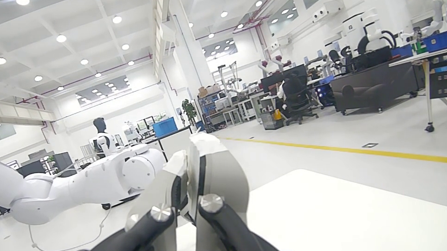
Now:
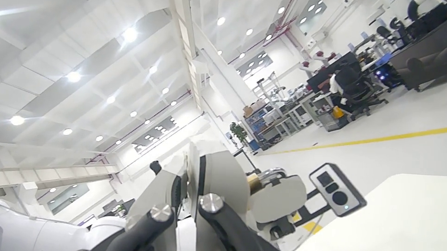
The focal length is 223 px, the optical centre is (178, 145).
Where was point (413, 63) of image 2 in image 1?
[347, 90]
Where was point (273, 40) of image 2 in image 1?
[243, 31]
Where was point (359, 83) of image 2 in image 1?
[301, 95]
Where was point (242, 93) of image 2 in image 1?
[202, 73]
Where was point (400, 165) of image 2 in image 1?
[309, 169]
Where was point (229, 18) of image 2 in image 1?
out of view
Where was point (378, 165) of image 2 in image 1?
[293, 165]
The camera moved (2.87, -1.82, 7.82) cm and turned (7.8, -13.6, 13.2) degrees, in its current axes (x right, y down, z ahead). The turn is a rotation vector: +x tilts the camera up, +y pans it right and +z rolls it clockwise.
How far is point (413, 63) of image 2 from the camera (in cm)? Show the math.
Same point in image 1: (347, 90)
Lens distortion: too large to triangulate
Depth by eye ≈ 264.7 cm
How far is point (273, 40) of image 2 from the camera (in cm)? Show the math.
Same point in image 1: (243, 31)
Lens distortion: small
With the camera's turn undone = (243, 31) rotated by (-7.8, 13.6, -13.2) degrees = (273, 41)
Shift in y = 41 - 40 = 1 px, too small to triangulate
Depth by eye ≈ 633.7 cm
